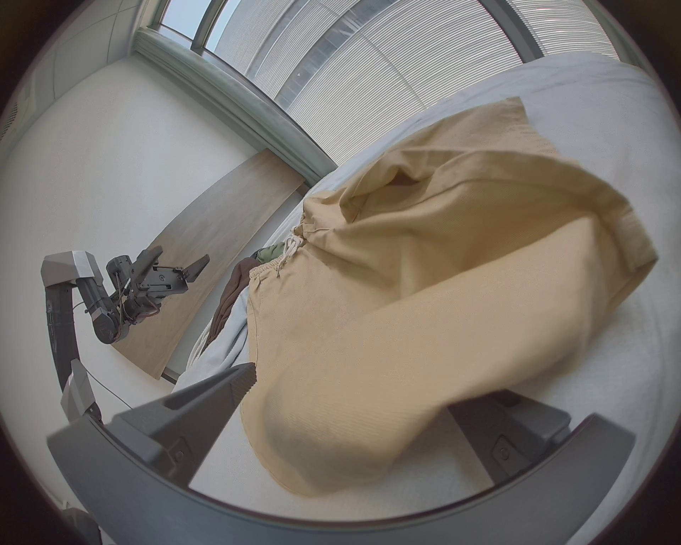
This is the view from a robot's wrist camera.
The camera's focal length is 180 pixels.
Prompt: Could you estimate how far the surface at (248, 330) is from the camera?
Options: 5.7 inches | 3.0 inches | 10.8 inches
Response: 10.8 inches

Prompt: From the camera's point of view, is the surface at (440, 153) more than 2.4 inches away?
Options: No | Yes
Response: Yes

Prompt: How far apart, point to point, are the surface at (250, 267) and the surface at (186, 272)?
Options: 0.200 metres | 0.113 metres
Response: 0.200 metres

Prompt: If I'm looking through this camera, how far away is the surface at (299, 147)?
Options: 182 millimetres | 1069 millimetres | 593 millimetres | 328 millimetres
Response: 1069 millimetres

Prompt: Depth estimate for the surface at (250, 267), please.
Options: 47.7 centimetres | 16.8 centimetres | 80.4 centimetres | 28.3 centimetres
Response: 47.7 centimetres

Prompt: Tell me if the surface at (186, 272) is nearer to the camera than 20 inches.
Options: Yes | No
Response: Yes

